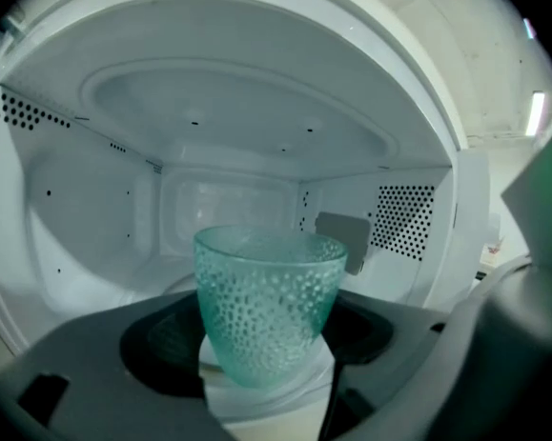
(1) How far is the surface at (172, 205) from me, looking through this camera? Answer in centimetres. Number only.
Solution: 23.0
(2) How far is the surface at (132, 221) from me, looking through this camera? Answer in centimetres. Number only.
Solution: 16.6
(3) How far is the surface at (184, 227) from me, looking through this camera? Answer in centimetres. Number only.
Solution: 24.3
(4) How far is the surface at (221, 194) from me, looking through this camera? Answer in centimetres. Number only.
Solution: 26.3
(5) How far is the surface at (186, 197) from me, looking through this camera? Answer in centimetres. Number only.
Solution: 23.9
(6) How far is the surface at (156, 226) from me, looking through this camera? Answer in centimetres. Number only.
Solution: 21.7
